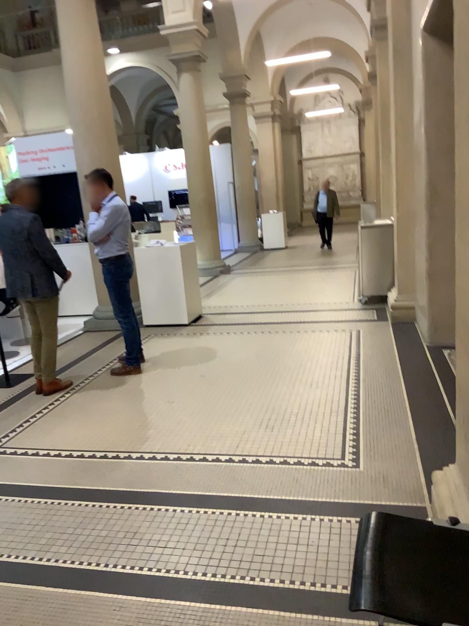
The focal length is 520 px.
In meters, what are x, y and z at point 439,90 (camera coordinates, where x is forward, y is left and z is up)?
(4.60, -1.81, 1.95)

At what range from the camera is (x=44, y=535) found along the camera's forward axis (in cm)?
245

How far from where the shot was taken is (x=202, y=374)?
454 cm

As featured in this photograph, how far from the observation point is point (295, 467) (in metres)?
2.87

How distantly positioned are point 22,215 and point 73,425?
1688mm

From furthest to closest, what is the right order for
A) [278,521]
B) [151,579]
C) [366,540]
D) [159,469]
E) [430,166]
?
[430,166]
[159,469]
[278,521]
[151,579]
[366,540]

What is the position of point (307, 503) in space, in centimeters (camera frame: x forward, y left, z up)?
(251, -35, -93)

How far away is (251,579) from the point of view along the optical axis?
80.9 inches

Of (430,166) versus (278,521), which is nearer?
(278,521)

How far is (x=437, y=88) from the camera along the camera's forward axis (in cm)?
456

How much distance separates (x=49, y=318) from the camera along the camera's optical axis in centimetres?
425

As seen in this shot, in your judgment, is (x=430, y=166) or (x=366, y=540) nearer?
(x=366, y=540)

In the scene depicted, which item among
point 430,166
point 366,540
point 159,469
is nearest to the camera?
point 366,540

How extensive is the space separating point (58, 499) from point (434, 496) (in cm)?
188

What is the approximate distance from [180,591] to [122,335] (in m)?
3.01

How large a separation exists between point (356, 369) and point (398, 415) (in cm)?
93

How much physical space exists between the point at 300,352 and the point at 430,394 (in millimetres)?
1394

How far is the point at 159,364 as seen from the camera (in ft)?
16.2

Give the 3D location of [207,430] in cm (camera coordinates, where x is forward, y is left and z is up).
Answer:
(343, 18, -79)

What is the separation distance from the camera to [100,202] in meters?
4.51

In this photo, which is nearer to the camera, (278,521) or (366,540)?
(366,540)

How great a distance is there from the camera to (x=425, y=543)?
154 cm

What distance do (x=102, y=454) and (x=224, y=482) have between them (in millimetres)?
873
